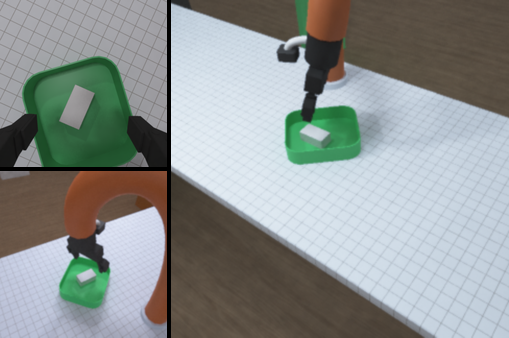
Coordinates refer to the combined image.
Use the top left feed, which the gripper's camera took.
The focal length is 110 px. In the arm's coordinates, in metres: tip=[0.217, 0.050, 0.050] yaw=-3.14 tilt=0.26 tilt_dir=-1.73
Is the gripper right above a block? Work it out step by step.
Block: at (77, 107)
Where the gripper would land: (81, 108)
Error right in the picture ~ -0.006 m
Error up in the picture ~ 0.002 m
Picture right, in the arm's axes = (cos(yaw), sin(yaw)) = (cos(-3.14), sin(-3.14)) = (-1.000, -0.002)
Picture up, in the arm's axes = (-sin(yaw), cos(yaw)) = (0.002, -1.000)
Move = error right * picture right + error up * picture up = -0.006 * (-1.000, -0.002) + 0.002 * (0.002, -1.000) = (0.006, -0.002) m
Target = tip + move = (0.217, 0.050) + (0.006, -0.002) = (0.223, 0.048) m
Length of the move = sqrt(0.006**2 + (-0.002)**2) = 0.006 m
Lined up (within 0.02 m)? 0.006 < 0.02, so yes
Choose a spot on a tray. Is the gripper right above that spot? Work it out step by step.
Tray: at (98, 122)
Where the gripper would land: (81, 108)
Error right in the picture ~ 0.034 m
Error up in the picture ~ -0.029 m
Picture right, in the arm's axes = (cos(yaw), sin(yaw)) = (cos(-3.14), sin(-3.14)) = (-1.000, -0.002)
Picture up, in the arm's axes = (-sin(yaw), cos(yaw)) = (0.002, -1.000)
Move = error right * picture right + error up * picture up = 0.034 * (-1.000, -0.002) + (-0.029) * (0.002, -1.000) = (-0.034, 0.029) m
Target = tip + move = (0.217, 0.050) + (-0.034, 0.029) = (0.183, 0.079) m
Length of the move = sqrt((-0.034)**2 + 0.029**2) = 0.045 m
Lined up (within 0.02 m)? 0.045 >= 0.02, so no
